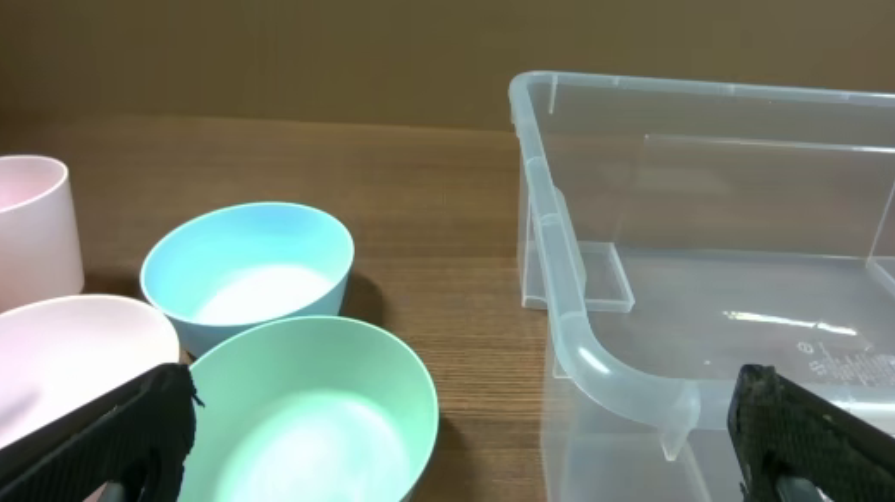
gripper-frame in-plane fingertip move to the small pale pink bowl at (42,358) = 22 centimetres to the left, 13 centimetres down
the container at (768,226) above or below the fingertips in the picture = above
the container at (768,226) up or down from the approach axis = down
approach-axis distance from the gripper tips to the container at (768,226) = 30 centimetres
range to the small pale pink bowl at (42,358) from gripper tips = 30 centimetres
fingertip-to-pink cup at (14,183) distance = 37 centimetres
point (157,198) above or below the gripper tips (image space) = above
